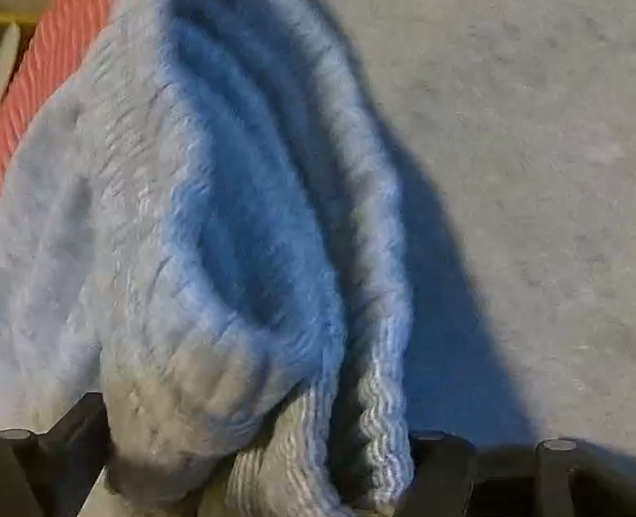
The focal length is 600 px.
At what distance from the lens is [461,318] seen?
0.462 feet

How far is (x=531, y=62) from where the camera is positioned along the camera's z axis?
0.132 metres

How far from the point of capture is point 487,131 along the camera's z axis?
141 mm

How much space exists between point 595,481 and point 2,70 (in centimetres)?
191.9

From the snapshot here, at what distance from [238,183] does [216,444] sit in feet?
0.163

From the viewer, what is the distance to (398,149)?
150 millimetres

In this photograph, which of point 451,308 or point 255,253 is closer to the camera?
point 255,253

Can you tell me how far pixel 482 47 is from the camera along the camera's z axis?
0.141 metres

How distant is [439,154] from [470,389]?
0.187 ft

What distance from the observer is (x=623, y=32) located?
0.380ft

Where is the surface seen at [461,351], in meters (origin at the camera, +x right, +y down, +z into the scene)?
(0.034, 0.022, 0.140)

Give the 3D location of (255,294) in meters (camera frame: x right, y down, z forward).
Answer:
(-0.011, 0.007, 0.113)

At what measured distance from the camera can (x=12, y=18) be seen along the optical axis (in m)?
1.627

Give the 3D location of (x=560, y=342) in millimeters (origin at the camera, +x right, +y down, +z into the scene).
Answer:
(54, 18, 125)

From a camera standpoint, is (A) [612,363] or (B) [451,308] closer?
(A) [612,363]

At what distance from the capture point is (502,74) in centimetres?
13.8

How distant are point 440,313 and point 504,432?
0.105 ft

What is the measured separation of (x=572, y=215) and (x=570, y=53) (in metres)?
0.037

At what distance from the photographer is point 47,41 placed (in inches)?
18.46
